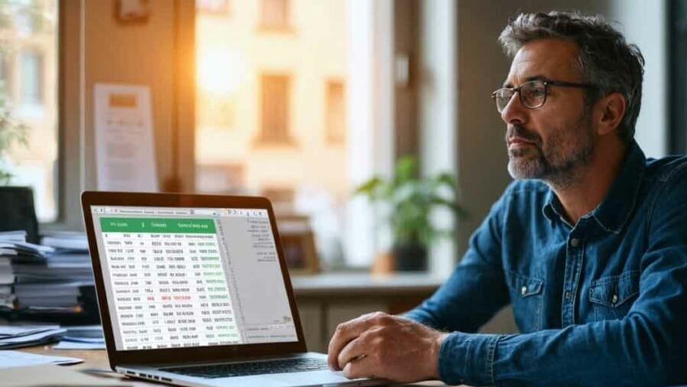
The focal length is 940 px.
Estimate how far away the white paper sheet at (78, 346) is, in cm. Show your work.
Opposite edges: (52, 346), (105, 347)
Physical size ≈ 10.1 cm
Apparent size = √((105 − 52)² + (347 − 346)²) = 53 px
Distance = focal length × physical size / apparent size = 940 × 10.1 / 53 = 179.1 cm
